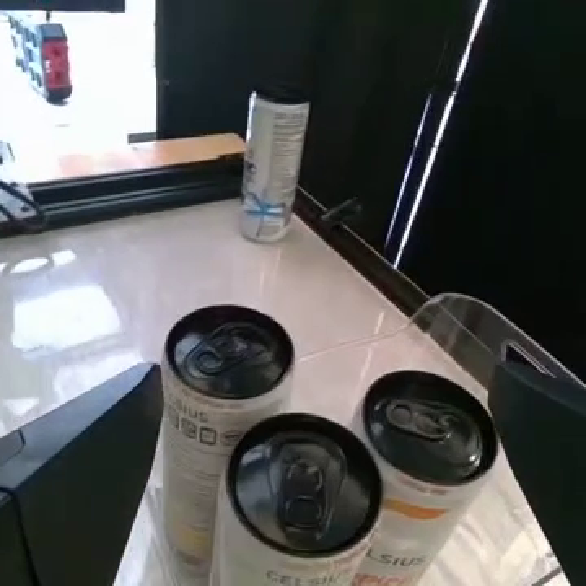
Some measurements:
If this image loads line by line from the bottom up, which of the soda can at pixel column 228, row 357 or the white can at pixel column 279, row 114 appears on screen first?
the soda can
Suppose the lens is sharp at the distance of the soda can at pixel column 228, row 357. Is the white can at pixel column 279, row 114 blurry from being in front of the focus or behind the focus?
behind the focus
After exchanging the positions of the soda can at pixel column 228, row 357 and the white can at pixel column 279, row 114, would the camera see the white can at pixel column 279, row 114 as the nearer of the two?
yes
If this picture were rotated 90 degrees counterclockwise, which of the soda can at pixel column 228, row 357 or the white can at pixel column 279, row 114 would be further left?
the white can
